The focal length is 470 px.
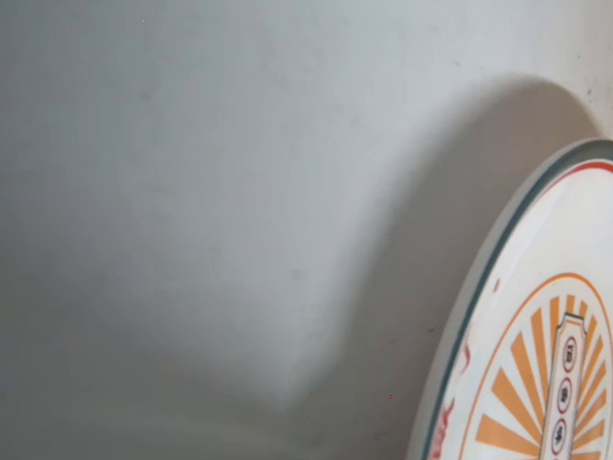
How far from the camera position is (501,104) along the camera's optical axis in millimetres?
113

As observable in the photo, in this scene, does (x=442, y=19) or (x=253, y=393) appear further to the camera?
(x=442, y=19)

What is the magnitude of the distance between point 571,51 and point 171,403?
0.469ft

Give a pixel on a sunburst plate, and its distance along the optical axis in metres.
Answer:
[539, 443], 0.127 metres

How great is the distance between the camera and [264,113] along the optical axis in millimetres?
72

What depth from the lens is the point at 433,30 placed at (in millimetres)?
94

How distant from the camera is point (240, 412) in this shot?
72 mm

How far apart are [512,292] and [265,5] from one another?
83mm

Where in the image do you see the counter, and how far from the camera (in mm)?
(94, 170), 60 mm

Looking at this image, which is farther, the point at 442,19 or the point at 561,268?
the point at 561,268

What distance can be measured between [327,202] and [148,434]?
41 millimetres

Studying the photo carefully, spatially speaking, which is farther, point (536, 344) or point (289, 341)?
point (536, 344)

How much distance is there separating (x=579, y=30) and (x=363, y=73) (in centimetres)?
10.0

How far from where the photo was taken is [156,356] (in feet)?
0.21

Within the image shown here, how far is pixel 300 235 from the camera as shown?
3.03 inches

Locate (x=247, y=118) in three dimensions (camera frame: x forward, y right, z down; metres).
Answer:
(0.071, -0.007, -0.014)

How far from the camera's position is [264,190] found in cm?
7.3

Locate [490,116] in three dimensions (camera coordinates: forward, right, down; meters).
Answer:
(0.109, 0.044, -0.025)

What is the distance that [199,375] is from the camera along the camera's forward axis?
0.07 meters
